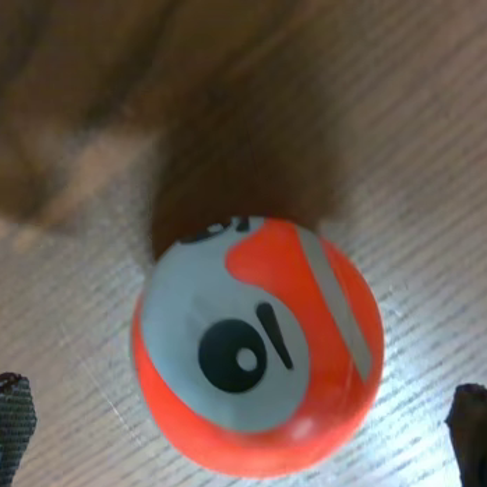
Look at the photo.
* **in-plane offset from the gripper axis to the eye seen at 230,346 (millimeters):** left by 1, then up by 21
